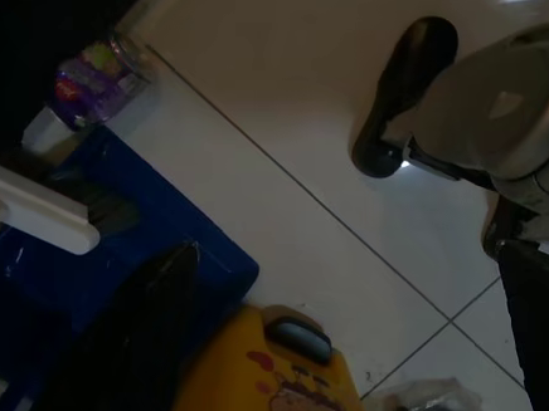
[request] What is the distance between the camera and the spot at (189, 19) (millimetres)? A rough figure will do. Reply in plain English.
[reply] 569 mm, roughly.
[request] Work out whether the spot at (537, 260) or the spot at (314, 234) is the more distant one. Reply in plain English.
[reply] It's the spot at (314, 234).
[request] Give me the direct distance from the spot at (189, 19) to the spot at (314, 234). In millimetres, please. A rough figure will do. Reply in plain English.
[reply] About 294 mm apart.
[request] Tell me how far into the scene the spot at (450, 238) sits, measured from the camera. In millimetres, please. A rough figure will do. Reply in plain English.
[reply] 668 mm from the camera.
